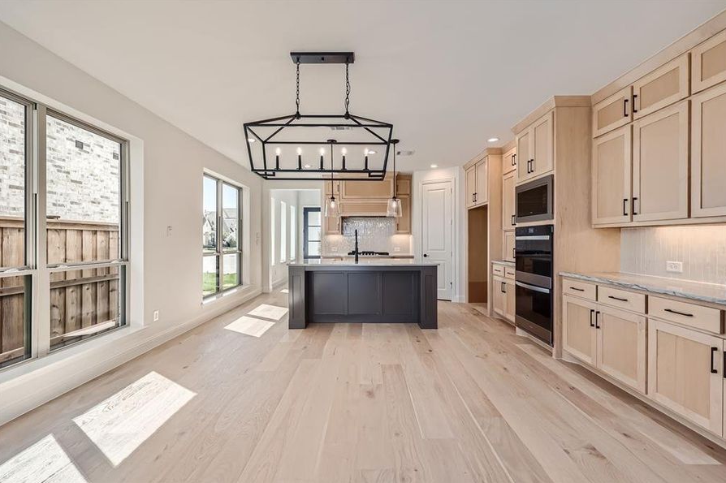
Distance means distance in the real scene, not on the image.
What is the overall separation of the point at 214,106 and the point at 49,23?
1376 mm

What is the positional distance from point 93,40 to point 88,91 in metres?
0.69

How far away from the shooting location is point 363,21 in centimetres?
205

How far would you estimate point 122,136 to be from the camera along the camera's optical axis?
3317 mm

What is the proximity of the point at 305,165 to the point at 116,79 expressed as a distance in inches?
138

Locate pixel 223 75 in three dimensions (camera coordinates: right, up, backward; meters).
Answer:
(-1.20, 1.43, -2.74)

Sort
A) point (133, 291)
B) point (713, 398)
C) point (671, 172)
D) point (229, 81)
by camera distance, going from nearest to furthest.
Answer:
point (713, 398)
point (671, 172)
point (229, 81)
point (133, 291)

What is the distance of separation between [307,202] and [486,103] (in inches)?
301

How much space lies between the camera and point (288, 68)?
261 centimetres

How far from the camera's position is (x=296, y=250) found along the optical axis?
33.5 feet

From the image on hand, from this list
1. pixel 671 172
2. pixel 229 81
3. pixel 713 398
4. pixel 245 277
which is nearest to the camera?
pixel 713 398

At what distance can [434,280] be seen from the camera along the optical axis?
4396mm

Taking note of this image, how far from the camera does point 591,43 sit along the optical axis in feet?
7.52

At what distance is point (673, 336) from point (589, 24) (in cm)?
212

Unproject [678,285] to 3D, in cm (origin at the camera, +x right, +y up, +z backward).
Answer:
(231, -32, -233)

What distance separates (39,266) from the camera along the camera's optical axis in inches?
97.4

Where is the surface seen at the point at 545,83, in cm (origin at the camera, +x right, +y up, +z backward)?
(166, 144, -290)

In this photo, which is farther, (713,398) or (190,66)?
(190,66)

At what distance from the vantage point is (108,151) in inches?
128

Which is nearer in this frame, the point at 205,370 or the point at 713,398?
the point at 713,398

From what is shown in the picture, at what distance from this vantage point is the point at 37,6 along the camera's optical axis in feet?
6.42

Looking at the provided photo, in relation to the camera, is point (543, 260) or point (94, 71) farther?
point (543, 260)

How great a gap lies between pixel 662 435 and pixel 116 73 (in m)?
4.87
